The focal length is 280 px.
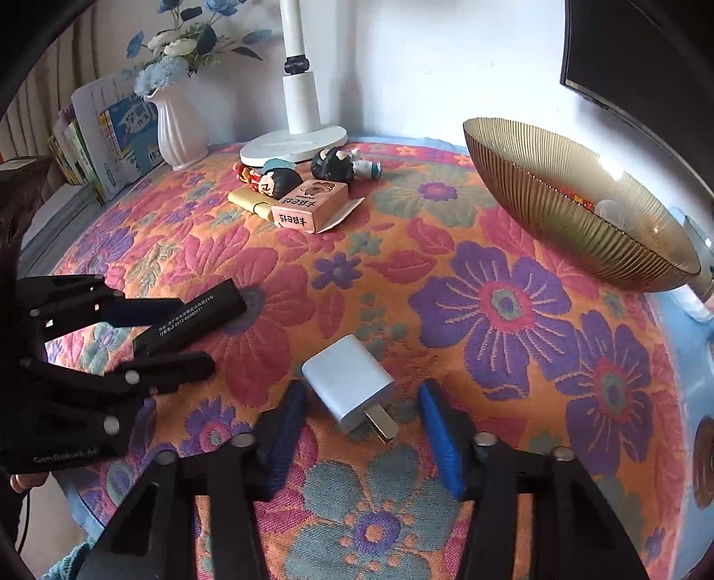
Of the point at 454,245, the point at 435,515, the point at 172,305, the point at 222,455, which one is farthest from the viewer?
the point at 454,245

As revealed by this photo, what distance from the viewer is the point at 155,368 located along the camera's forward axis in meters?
0.104

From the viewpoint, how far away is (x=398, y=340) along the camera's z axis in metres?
0.142

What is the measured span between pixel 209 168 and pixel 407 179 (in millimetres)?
292

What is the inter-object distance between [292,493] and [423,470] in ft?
0.185

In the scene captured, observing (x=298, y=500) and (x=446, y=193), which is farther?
(x=446, y=193)

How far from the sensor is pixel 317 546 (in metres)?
0.081

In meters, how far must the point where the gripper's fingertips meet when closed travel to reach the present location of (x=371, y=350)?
0.022

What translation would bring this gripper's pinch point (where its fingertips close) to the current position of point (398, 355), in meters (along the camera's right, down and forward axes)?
(0.018, -0.017, 0.007)

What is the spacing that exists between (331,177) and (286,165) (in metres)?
0.080

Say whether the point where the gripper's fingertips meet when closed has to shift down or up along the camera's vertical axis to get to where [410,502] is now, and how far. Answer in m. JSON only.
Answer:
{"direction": "down", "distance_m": 0.040}

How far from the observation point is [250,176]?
219 mm

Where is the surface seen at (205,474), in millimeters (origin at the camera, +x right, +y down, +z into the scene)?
(-45, 46, 61)

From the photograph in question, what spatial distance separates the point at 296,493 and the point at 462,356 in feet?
0.337

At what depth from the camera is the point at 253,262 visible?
185 mm

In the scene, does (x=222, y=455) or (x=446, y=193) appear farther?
(x=446, y=193)

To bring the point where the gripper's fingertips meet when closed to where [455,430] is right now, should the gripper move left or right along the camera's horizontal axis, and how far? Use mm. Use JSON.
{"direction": "right", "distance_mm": 32}

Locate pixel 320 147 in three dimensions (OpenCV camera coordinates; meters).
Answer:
(-0.050, -0.211, 0.296)

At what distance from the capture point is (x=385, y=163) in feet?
0.934

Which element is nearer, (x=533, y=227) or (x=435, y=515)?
(x=435, y=515)

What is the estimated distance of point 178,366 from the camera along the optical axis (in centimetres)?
11.5

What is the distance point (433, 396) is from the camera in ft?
0.348

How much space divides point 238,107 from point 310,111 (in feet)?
0.706

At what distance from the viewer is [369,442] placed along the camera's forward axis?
0.361 feet

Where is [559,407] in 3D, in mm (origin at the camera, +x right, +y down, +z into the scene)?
(104, 48, 110)

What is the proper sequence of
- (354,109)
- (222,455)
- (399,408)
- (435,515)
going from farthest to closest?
(354,109), (399,408), (435,515), (222,455)

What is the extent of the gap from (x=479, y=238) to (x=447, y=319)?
0.289 feet
